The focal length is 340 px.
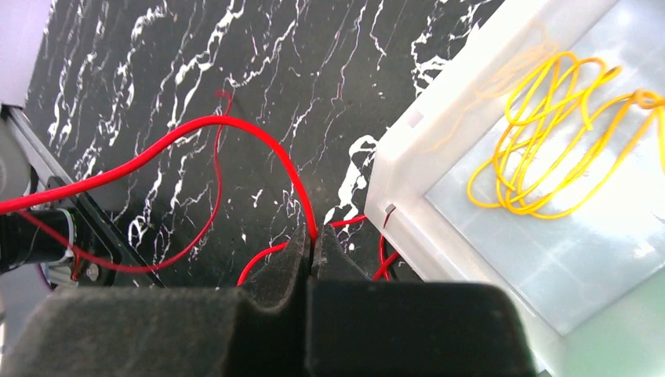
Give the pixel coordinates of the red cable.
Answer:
(193,124)

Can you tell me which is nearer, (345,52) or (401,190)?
(401,190)

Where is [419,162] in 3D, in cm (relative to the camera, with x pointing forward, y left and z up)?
(15.1, -3.8, 1.3)

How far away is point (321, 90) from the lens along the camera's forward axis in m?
0.248

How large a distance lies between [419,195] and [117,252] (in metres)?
0.347

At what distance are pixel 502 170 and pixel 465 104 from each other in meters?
0.064

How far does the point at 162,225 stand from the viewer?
0.334 m

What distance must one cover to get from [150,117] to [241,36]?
141 millimetres

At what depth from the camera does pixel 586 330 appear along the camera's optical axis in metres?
0.153

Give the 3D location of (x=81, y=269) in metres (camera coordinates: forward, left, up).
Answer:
(0.403, 0.301, -0.093)

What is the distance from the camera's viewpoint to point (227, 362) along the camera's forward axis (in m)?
0.033

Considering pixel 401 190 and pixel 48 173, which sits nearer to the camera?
pixel 401 190

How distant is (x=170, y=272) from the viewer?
1.063 feet

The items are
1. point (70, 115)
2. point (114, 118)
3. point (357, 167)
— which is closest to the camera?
point (357, 167)

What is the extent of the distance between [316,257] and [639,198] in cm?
15.5

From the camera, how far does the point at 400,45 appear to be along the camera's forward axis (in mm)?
219

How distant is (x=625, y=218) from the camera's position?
0.509 feet

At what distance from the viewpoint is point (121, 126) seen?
1.255ft
